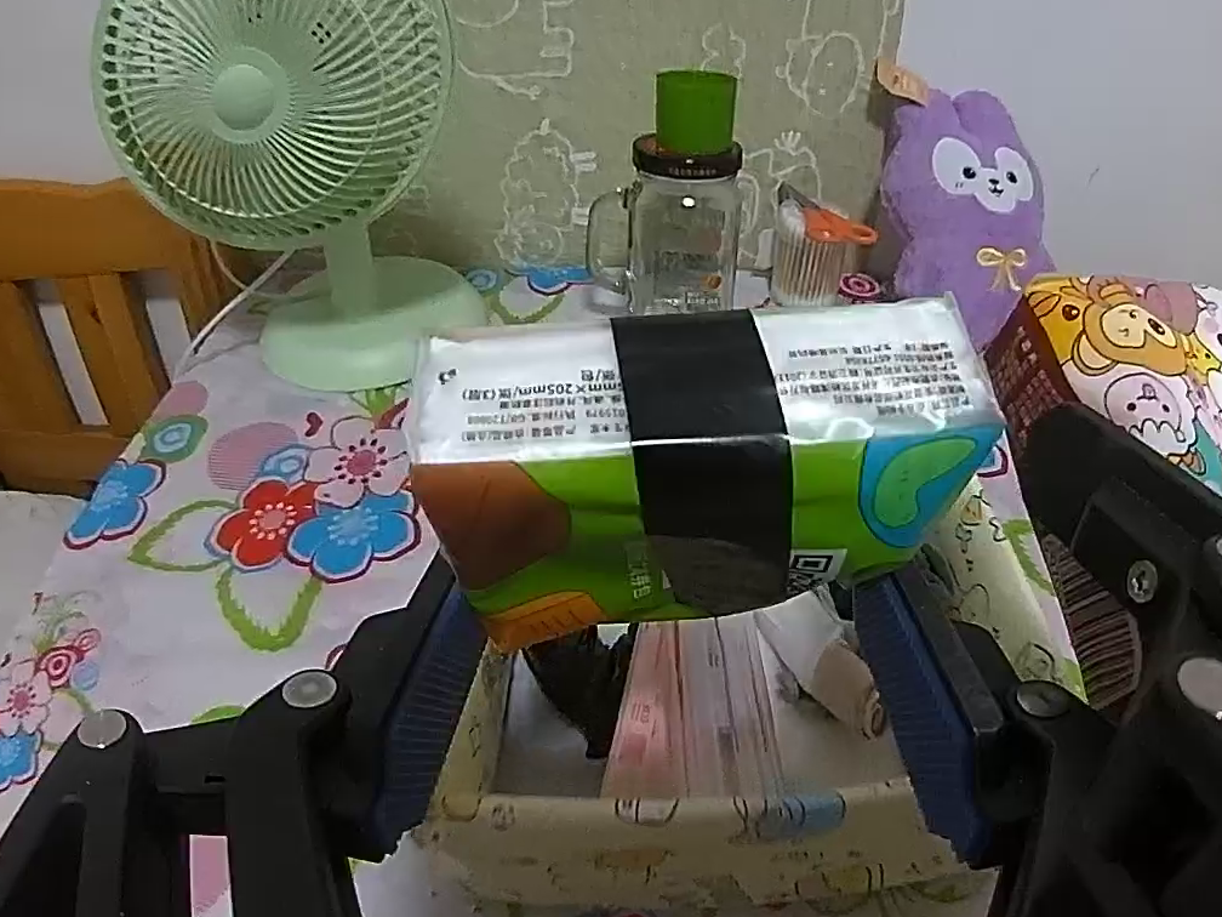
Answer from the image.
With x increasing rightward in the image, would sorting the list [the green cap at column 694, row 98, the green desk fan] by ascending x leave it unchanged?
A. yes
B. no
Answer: B
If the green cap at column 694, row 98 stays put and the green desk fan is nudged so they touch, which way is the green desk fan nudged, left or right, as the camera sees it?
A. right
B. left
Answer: A
